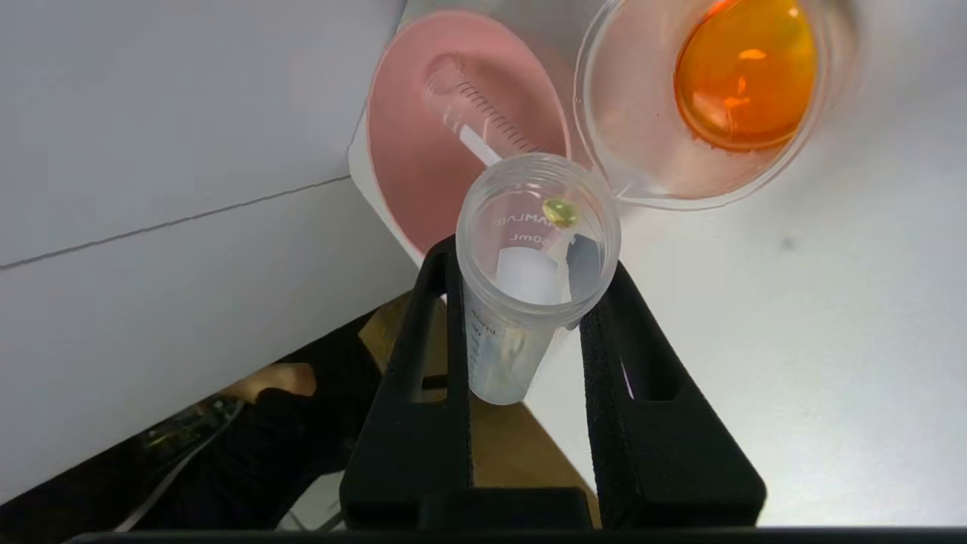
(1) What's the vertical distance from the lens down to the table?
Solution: It's 27.8 cm up.
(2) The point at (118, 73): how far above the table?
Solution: It's 18.6 cm up.
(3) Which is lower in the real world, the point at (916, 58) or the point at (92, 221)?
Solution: It's the point at (916, 58).
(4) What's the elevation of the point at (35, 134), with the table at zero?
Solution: Its height is 22.6 cm.
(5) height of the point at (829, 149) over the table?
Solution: Its height is 0.0 cm.
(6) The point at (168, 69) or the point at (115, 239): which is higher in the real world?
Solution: It's the point at (115, 239).
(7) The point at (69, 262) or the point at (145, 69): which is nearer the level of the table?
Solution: It's the point at (145, 69).
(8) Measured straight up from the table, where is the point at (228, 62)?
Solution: It's 12.7 cm up.
